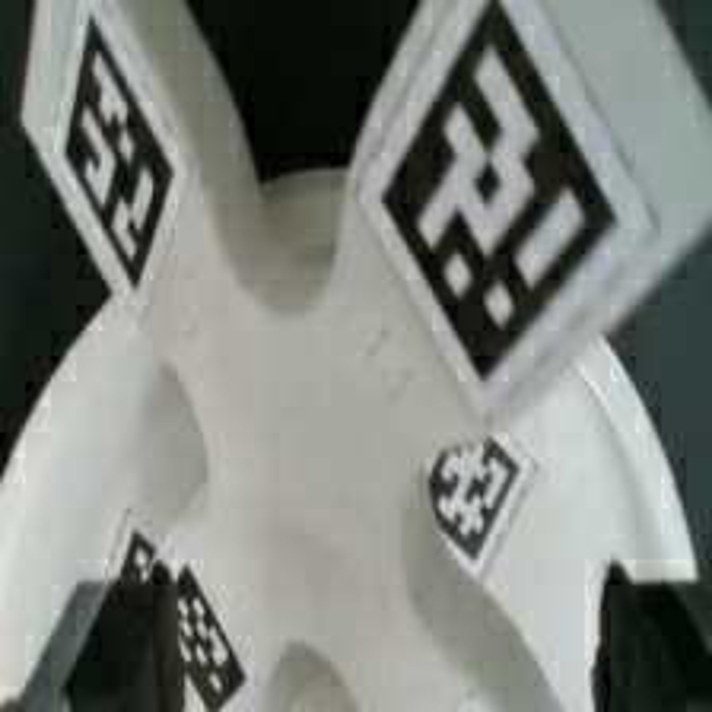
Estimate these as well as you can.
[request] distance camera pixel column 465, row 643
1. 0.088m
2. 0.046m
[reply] 1.
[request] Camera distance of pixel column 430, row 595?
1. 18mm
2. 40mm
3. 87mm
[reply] 3.
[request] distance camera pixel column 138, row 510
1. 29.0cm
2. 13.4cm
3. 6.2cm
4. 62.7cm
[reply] 2.
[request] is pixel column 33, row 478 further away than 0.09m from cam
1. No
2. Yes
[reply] 2.
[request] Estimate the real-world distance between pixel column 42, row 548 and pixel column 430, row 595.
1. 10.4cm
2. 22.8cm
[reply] 1.
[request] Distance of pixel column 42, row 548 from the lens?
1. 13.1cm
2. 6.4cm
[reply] 1.
